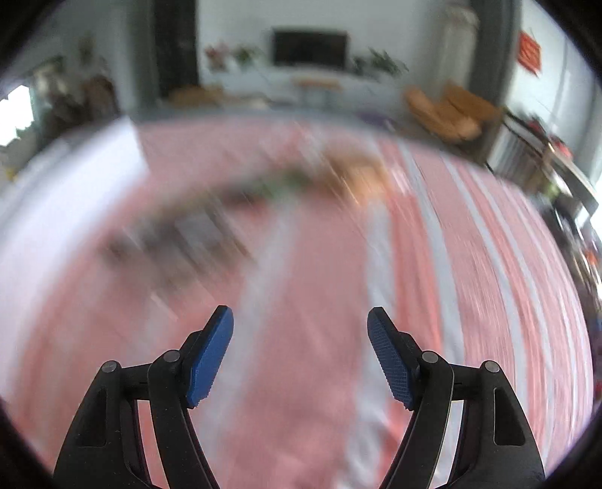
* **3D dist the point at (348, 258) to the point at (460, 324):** 132 millimetres
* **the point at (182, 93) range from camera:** 2090 millimetres
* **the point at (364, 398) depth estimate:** 136 millimetres
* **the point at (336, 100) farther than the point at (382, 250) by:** 1983 millimetres
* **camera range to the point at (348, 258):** 219 millimetres
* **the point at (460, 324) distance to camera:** 173 millimetres
